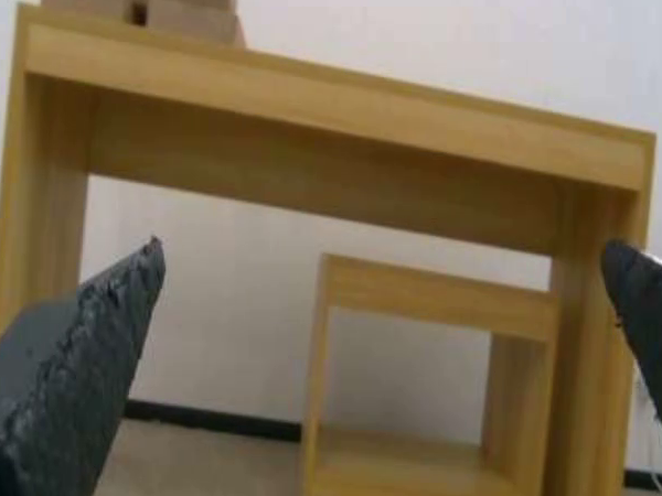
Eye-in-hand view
**Does the point at (425, 2) lie farther from the camera than the point at (541, 233)?**
Yes.

**Give me the difference in range between the point at (264, 324) and the point at (273, 193), the first being farther. Give it in m.**
About 0.29 metres.

**What's the depth of the point at (220, 240) in this frame, in m?**
About 1.73 metres.

**Distance, the point at (264, 324) to the point at (12, 197), in m?**
About 0.83 metres.

**Tell me the distance between the camera and the point at (12, 197). Give it in m.**
About 1.05 metres.

**Report the depth value at the point at (1, 19). Give it in m.**
About 1.66 metres.

**how far away is the point at (273, 193) from the point at (220, 240)
Give it in m.**
About 0.36 metres.

